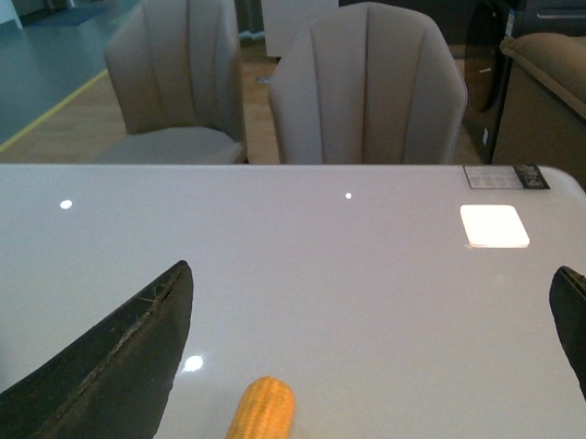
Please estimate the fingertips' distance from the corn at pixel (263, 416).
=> 31.9 cm
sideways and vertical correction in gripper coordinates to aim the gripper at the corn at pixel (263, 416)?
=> left 6.8 cm / down 27.9 cm
